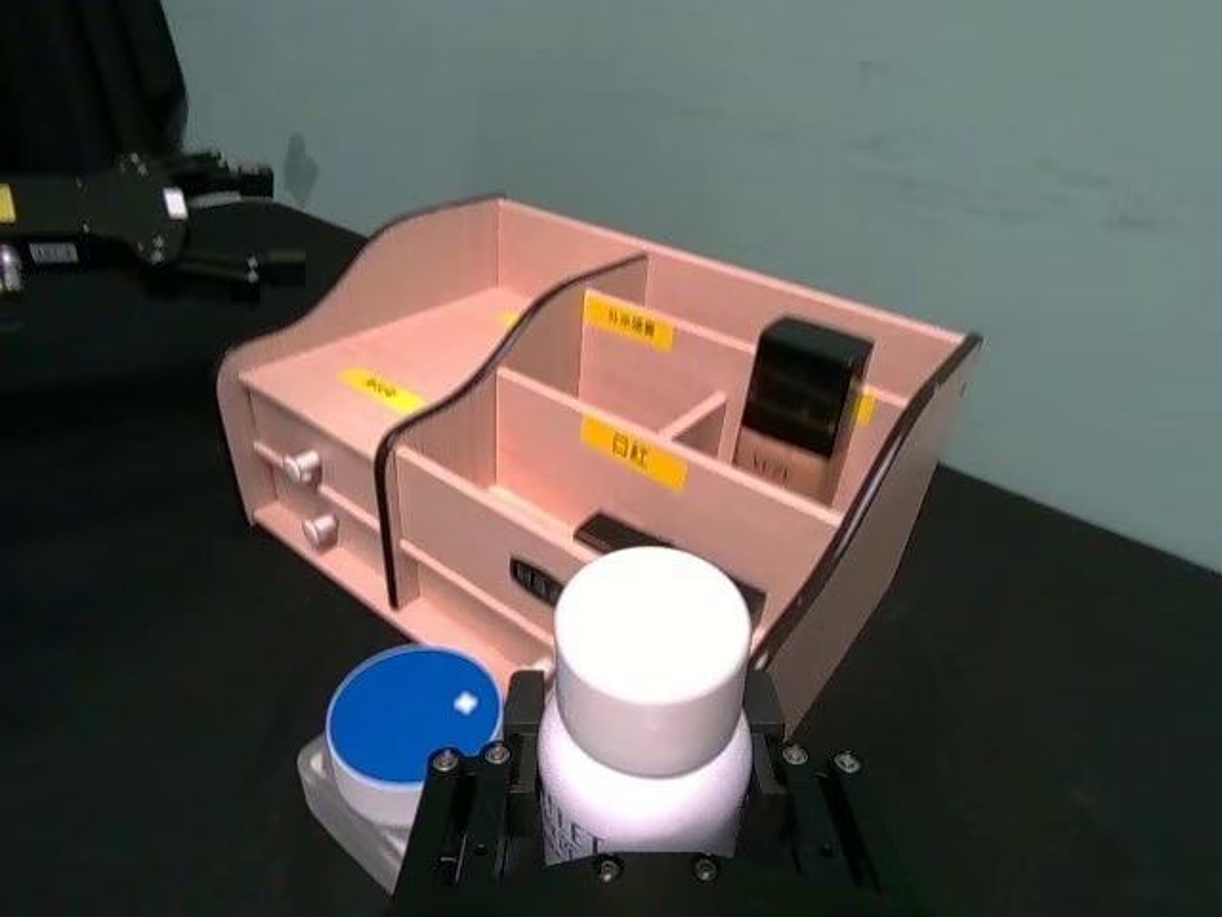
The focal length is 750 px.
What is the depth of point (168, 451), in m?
0.435
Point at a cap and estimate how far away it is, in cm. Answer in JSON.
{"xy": [652, 621], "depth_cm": 12.9}
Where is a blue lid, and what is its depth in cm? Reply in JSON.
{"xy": [413, 702], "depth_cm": 23.7}
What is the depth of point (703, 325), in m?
0.385
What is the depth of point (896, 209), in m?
0.461
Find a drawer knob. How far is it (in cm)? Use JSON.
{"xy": [319, 530], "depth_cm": 35.1}
